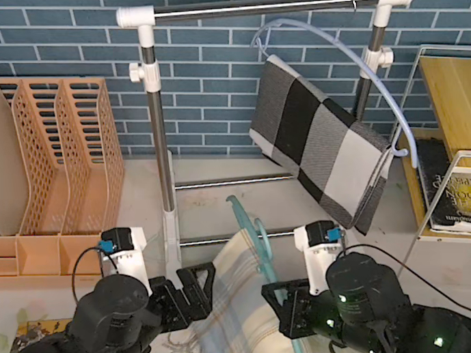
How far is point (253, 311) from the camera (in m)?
0.80
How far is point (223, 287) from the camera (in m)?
0.88
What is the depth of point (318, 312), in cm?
61.5
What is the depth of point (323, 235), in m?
0.63
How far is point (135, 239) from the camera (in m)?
0.63
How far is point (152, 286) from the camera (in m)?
0.62
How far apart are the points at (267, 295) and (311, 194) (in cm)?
36.6
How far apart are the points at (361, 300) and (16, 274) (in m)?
0.71
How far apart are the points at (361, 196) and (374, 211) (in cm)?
6.0
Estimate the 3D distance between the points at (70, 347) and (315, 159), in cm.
58.6
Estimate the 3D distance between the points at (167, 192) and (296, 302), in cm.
47.3
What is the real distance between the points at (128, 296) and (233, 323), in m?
0.37
